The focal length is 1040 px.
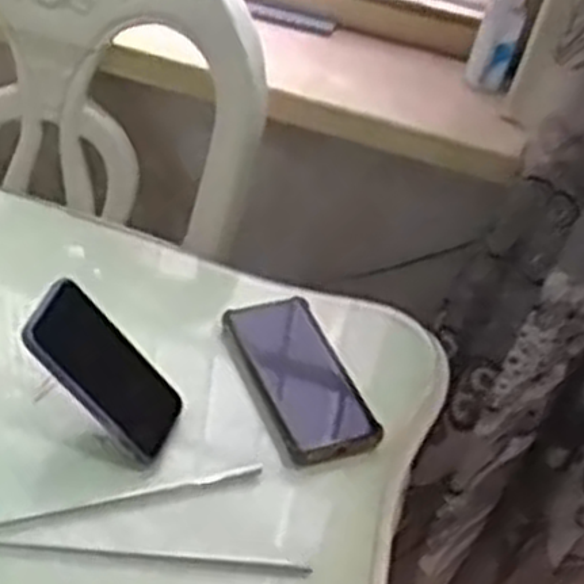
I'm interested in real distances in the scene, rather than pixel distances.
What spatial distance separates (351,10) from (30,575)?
0.642m

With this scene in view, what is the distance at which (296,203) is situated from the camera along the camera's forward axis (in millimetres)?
1041

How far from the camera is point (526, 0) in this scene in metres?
0.947

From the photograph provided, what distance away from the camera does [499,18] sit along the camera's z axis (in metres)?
0.979

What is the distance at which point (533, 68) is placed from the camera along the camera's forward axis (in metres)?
0.908

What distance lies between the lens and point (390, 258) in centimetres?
105.4

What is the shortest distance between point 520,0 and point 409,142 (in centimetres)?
14.6

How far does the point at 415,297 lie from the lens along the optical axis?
42.08 inches

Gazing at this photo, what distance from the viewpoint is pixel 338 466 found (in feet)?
2.597

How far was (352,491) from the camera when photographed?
2.569ft

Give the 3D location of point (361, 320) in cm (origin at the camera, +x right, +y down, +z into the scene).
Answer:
(5.7, 2.5, 90.0)

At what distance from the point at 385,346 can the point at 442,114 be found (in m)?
0.242

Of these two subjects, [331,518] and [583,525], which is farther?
[583,525]

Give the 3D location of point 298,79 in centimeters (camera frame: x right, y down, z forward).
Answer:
(0.3, -19.3, 98.7)

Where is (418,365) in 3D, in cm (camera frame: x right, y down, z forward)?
(10.6, 6.4, 90.9)

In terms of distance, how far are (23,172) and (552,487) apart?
2.073ft

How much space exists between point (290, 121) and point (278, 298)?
0.607 feet

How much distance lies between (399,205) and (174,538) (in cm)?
40.6

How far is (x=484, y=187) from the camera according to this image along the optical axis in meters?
0.950
